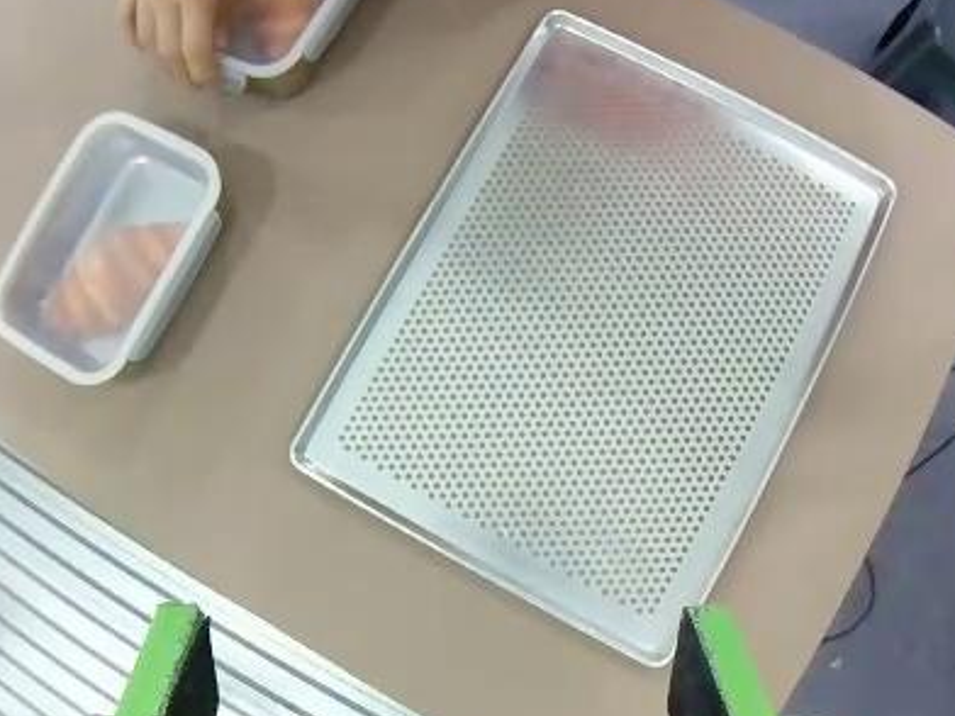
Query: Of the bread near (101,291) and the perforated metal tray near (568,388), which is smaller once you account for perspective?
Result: bread
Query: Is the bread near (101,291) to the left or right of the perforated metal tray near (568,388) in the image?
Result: left
